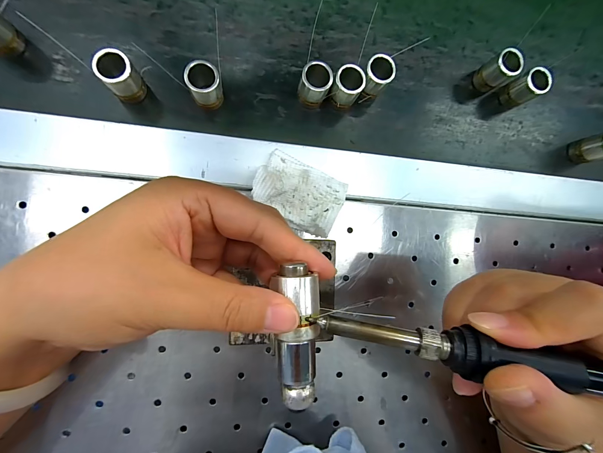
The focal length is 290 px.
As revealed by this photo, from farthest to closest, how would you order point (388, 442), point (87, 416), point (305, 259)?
point (388, 442) → point (87, 416) → point (305, 259)

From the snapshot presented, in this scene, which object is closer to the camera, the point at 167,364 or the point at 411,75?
the point at 167,364

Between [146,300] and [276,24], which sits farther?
[276,24]

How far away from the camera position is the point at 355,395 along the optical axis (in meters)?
0.238

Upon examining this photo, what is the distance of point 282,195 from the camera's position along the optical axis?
216mm

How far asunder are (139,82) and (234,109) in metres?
0.068

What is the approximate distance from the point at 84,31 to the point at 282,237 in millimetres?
227

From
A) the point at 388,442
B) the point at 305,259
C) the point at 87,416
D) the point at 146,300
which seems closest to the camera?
the point at 146,300

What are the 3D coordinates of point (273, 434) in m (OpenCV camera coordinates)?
(-0.022, 0.159, 0.219)

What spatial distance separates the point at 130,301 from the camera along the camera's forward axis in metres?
0.107

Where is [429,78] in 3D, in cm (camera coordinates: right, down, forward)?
(11.5, -13.3, 25.5)

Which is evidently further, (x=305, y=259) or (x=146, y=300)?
(x=305, y=259)

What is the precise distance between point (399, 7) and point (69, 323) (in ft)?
1.061

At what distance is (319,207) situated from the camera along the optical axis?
0.225 meters

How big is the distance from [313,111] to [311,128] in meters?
0.014

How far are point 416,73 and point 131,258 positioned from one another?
26.6 cm

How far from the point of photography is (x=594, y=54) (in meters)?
0.289

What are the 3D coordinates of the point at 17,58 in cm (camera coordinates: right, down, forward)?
(-20.9, -12.3, 21.0)

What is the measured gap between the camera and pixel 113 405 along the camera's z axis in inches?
8.17

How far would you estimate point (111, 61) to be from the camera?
18.8 centimetres

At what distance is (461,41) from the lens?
26.0 centimetres

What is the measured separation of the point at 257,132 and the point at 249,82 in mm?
40

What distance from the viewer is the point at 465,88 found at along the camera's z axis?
0.262m
